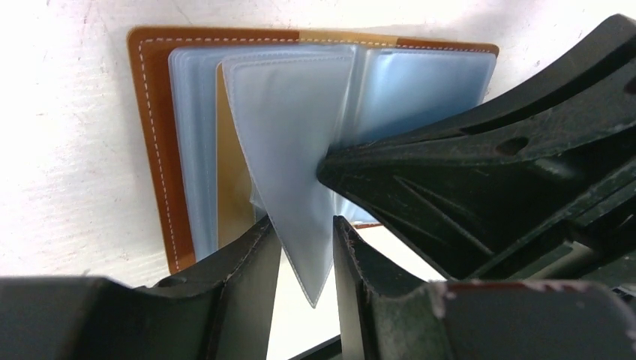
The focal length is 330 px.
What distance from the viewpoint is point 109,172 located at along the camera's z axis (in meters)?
0.117

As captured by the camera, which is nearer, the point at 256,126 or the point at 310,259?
the point at 256,126

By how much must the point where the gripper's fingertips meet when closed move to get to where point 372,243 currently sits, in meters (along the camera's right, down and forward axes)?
(0.043, 0.024, 0.072)

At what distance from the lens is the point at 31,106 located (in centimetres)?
9.7

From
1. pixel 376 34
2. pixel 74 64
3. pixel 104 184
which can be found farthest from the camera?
pixel 376 34

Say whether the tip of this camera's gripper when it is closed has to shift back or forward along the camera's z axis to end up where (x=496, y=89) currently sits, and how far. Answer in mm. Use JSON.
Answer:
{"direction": "forward", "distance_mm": 49}

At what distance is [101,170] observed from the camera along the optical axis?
0.380 ft

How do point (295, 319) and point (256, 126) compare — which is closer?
point (256, 126)

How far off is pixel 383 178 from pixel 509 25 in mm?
121

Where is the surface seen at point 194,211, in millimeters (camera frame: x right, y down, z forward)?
(-50, 11, 134)

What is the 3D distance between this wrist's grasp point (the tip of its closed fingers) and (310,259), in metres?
0.027

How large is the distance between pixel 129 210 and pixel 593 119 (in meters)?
0.159

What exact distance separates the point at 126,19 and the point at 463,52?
13.4 cm

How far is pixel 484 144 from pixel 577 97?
28 mm

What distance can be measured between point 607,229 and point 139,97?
0.161 metres

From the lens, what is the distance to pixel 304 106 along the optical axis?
0.129 m

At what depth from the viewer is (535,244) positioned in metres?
0.111

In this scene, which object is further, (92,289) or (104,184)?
(104,184)

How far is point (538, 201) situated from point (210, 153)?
0.389 ft

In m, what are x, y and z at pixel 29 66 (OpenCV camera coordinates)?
(-0.082, -0.034, 0.092)

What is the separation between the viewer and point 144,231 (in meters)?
0.136

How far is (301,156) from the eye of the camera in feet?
0.453

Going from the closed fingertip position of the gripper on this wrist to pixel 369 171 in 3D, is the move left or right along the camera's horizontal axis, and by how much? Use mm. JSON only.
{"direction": "right", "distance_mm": 28}

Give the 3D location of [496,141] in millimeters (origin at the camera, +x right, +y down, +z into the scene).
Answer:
(61, -15, 109)

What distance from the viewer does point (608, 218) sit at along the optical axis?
10.3 centimetres

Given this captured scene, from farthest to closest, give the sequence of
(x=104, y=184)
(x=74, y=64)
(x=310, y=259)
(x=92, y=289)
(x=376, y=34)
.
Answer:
1. (x=310, y=259)
2. (x=376, y=34)
3. (x=104, y=184)
4. (x=74, y=64)
5. (x=92, y=289)

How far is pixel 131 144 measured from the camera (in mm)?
116
